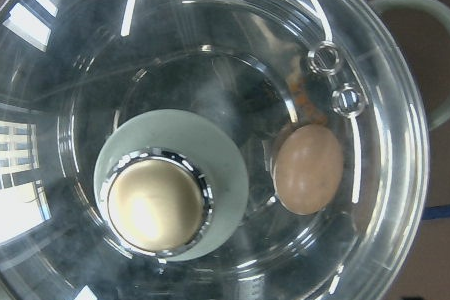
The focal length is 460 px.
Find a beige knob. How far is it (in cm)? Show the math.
Location: (156, 201)
Opposite edges: (134, 163), (176, 247)
Apparent size = √((176 - 134)² + (247 - 163)²) = 94 px
Physical size ≈ 3.6 cm
Depth = focal length × physical size / apparent size = 460 × 3.6 / 94 = 17.6 cm
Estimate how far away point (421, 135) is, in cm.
21.5
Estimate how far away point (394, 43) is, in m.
0.210
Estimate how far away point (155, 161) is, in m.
0.175
